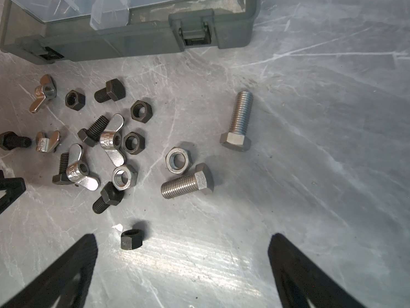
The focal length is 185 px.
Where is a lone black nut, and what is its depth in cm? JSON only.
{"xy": [131, 238], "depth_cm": 17.6}
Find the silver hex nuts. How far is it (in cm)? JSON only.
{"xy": [178, 161], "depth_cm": 19.4}
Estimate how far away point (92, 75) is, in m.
0.24
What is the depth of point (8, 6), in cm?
23.4
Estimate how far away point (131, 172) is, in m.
0.20
